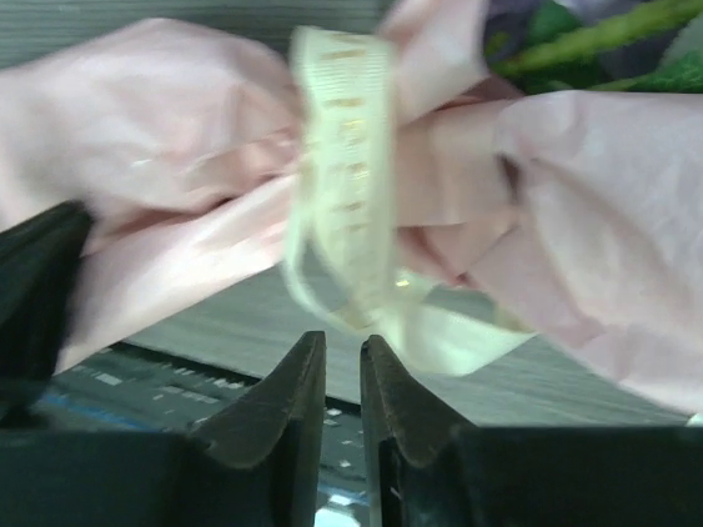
From where this photo was taken, how far away is point column 561, row 375 in cm?
21.2 cm
In this picture, how far from the camera is point column 692, row 209 in cm?
10.5 cm
Please determine how far apart point column 692, row 209 and point column 648, row 9 are. Measure in cm.
5.1 cm
For the log: distance between point column 184, row 119 and point column 357, row 407 in cm?
16.0 cm
For this image, determine the depth of point column 491, row 123. Measure in cm.
12.7 cm
quick q: point column 176, row 44 farther from cam than point column 648, row 9? True or false?
True
Please compare point column 357, row 407 and point column 184, row 119 and say which is nearer to the camera.
Point column 184, row 119
